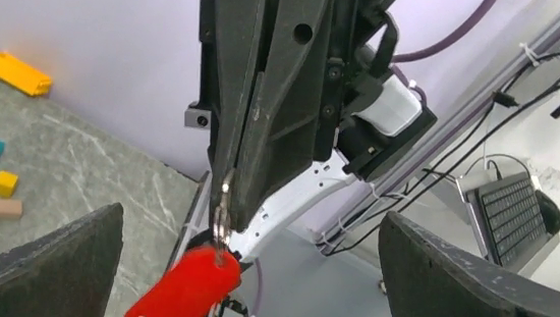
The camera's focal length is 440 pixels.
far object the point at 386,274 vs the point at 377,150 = point at 377,150
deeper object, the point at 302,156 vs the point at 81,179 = point at 81,179
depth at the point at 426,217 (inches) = 44.3
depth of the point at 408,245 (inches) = 4.6
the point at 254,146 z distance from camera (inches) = 6.1
